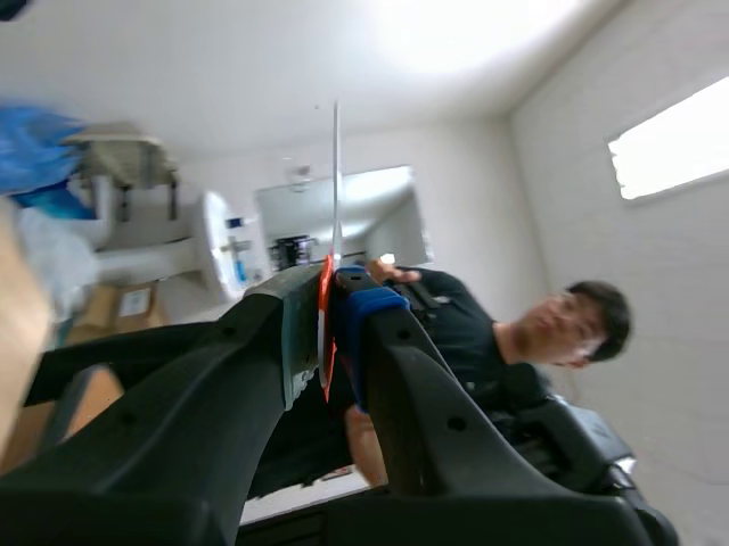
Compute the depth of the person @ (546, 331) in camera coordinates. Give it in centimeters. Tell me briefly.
The camera sees the person @ (546, 331) at a depth of 95.0 centimeters.
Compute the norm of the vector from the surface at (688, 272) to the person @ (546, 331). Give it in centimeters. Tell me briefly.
From the surface at (688, 272) to the person @ (546, 331) it is 100.3 centimeters.
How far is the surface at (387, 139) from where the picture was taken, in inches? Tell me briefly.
Measured from the camera, the surface at (387, 139) is 97.7 inches away.
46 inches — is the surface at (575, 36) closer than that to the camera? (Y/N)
N.
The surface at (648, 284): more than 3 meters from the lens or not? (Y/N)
N.
